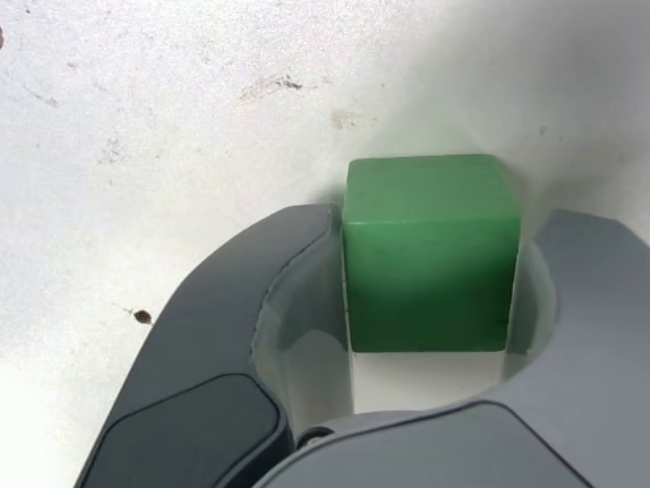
Operator: distance the surface at (x=29, y=54) and the green cube near (x=430, y=252)
[A] 12.2 centimetres
[B] 7.8 centimetres
[C] 19.2 centimetres
Robot: A
Operator: Looking at this photo, what's the depth of the green cube near (x=430, y=252)?
[A] 21.7 centimetres
[B] 11.1 centimetres
[C] 5.7 centimetres
Robot: B
Operator: Can you see whether the surface at (x=98, y=106) or the surface at (x=632, y=32) is farther from the camera?
[A] the surface at (x=98, y=106)
[B] the surface at (x=632, y=32)
Robot: A
